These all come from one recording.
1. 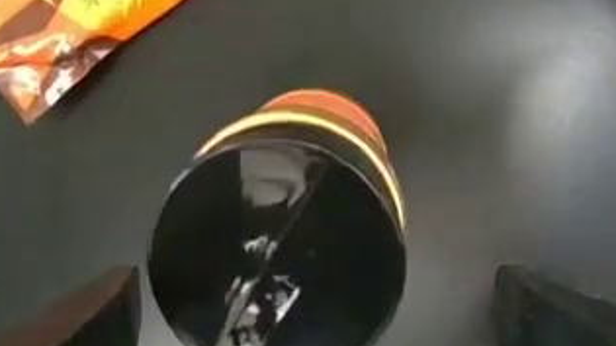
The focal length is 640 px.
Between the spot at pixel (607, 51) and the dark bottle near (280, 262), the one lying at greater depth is the spot at pixel (607, 51).
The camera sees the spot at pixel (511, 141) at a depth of 211mm.
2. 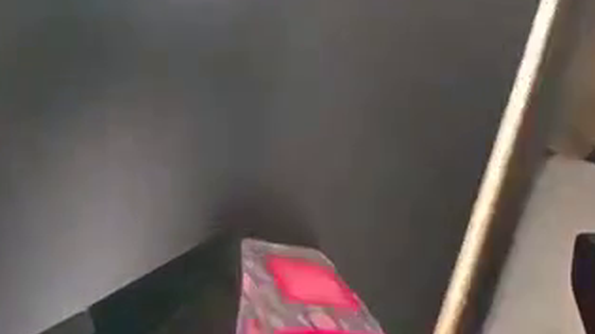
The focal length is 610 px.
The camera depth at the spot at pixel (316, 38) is 236mm.
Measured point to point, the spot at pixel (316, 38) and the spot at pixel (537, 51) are 101mm apart.
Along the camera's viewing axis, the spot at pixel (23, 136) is 220mm out.
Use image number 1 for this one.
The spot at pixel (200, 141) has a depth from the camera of 219mm.
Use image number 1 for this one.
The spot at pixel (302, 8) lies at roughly 208mm from the camera.
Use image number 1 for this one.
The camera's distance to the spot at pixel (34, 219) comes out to 230mm.
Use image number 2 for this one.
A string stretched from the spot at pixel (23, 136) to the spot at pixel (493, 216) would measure 195mm.
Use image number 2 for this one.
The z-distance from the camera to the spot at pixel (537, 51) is 260mm.
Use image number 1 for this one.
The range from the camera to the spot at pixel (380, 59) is 209mm.
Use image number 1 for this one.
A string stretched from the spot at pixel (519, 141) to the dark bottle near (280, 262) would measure 136mm.
